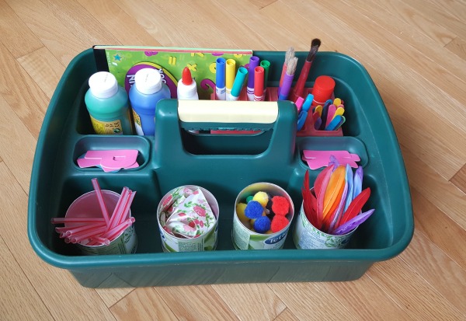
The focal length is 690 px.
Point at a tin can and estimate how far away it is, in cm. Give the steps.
Position in the image: (95, 211)
Endpoints: (80, 196), (125, 253)
Apparent size = √((125 − 80)² + (253 − 196)²) = 73 px
Actual size ≈ 7.6 cm
Distance from the camera = focal length × actual size / apparent size = 690 × 7.6 / 73 = 71.8 cm
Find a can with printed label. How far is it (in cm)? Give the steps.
Position in the image: (252, 236)
Endpoints: (252, 249), (270, 183)
Apparent size = √((270 − 252)² + (249 − 183)²) = 68 px
Actual size ≈ 6.9 cm
Distance from the camera = focal length × actual size / apparent size = 690 × 6.9 / 68 = 70.0 cm
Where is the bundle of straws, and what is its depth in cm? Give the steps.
Position in the image: (99, 225)
Endpoints: (62, 238), (135, 194)
Apparent size = √((135 − 62)² + (238 − 194)²) = 85 px
Actual size ≈ 8.6 cm
Distance from the camera = focal length × actual size / apparent size = 690 × 8.6 / 85 = 69.8 cm
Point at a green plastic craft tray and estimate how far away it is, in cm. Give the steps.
Position in the image: (220, 179)
Endpoints: (31, 192), (404, 179)
Apparent size = √((404 − 31)² + (192 − 179)²) = 373 px
Actual size ≈ 39.1 cm
Distance from the camera = focal length × actual size / apparent size = 690 × 39.1 / 373 = 72.3 cm
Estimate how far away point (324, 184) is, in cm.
69.8
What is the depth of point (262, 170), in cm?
73.5
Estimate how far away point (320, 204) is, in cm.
69.9
